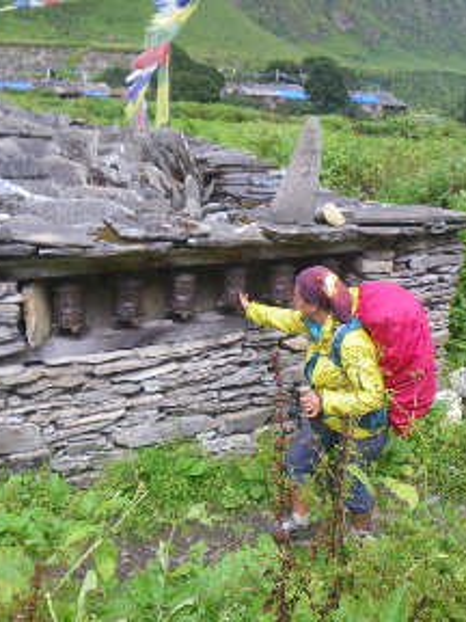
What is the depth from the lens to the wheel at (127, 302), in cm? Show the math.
Edges: (127, 276), (127, 328)
Real size across the line of sight ≈ 29.3 cm
Size in pixels = 328 - 276 = 52 px
Focal length ≈ 670 px
Distance = focal length × real size / size in pixels = 670 × 29.3 / 52 = 377.5 cm
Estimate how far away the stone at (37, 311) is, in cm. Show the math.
Edges: (33, 282), (40, 346)
Real size across the line of sight ≈ 33.2 cm
Size in pixels = √((40 - 33)² + (346 - 282)²) = 64 px
Distance = focal length × real size / size in pixels = 670 × 33.2 / 64 = 347.6 cm
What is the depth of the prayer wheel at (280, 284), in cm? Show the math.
Edges: (283, 262), (279, 306)
Real size across the line of sight ≈ 27.9 cm
Size in pixels = √((283 - 279)² + (306 - 262)²) = 44 px
Distance = focal length × real size / size in pixels = 670 × 27.9 / 44 = 424.8 cm
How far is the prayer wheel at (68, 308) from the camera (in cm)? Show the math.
Edges: (66, 282), (70, 336)
Real size across the line of sight ≈ 29.5 cm
Size in pixels = √((70 - 66)² + (336 - 282)²) = 54 px
Distance = focal length × real size / size in pixels = 670 × 29.5 / 54 = 366.0 cm
